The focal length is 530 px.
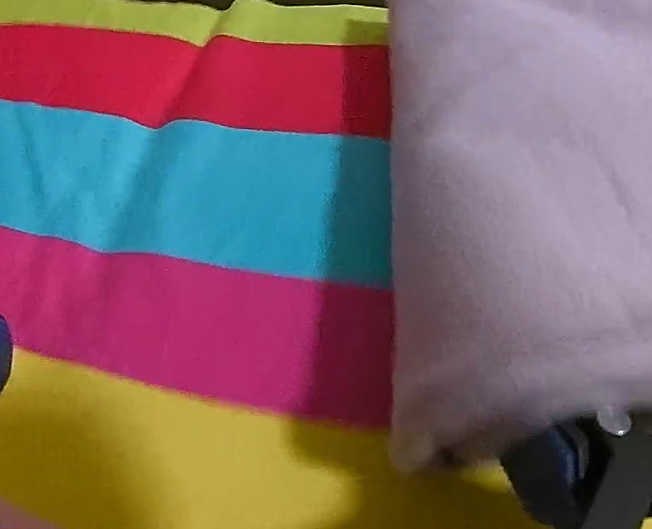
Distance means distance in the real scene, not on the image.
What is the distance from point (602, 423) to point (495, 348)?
0.026m

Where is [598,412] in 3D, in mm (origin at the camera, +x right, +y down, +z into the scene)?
(49, 28, 82)

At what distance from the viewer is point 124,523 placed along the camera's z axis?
11.3cm

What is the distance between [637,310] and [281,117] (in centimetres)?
14.3

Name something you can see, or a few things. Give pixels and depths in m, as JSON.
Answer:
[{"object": "lilac pants", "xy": [643, 186], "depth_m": 0.119}, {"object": "striped bedsheet", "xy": [96, 203], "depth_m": 0.171}]

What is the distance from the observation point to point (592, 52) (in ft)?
0.507

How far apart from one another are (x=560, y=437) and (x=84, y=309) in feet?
0.437

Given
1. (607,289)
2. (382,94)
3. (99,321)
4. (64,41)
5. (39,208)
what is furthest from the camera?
(64,41)

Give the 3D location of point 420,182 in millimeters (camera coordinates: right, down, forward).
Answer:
(24, -20, 130)

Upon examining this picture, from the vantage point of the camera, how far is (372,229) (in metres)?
0.160

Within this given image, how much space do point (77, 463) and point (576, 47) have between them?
19.8cm

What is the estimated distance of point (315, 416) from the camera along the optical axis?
0.421 ft

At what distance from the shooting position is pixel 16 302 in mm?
151

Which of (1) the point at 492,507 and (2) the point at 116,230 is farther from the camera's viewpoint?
(2) the point at 116,230

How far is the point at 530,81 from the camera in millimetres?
144

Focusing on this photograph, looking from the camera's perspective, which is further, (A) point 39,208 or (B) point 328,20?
(B) point 328,20

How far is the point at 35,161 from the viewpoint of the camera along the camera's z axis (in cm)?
18.2

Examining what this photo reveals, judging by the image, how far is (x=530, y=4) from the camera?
17.2cm
